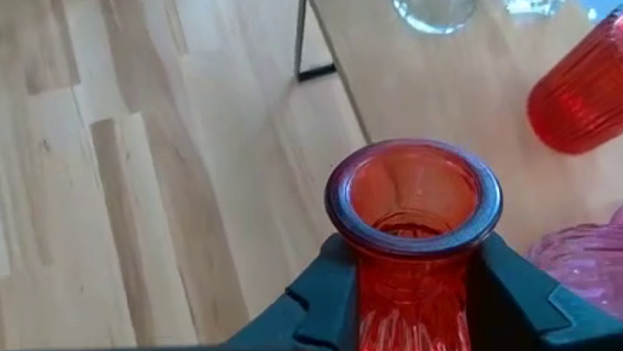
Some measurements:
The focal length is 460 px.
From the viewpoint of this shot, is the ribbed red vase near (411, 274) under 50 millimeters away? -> no
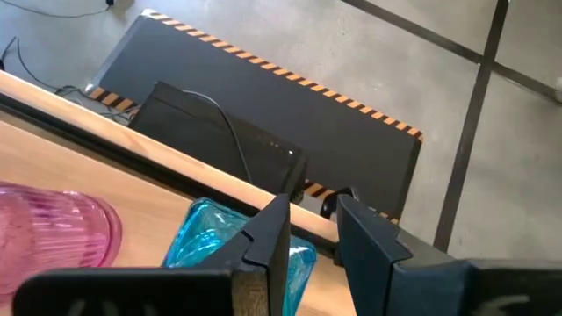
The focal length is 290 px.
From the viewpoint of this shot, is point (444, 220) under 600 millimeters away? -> no
